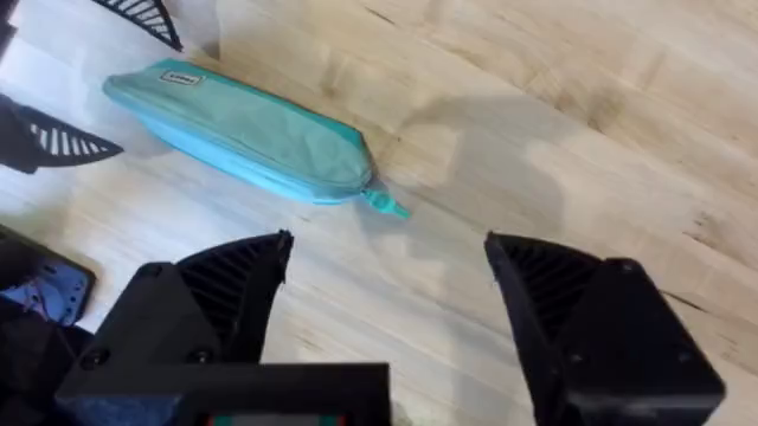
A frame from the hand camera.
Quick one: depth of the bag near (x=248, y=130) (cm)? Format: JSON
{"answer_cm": 36.0}

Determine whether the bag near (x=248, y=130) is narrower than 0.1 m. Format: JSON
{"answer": true}

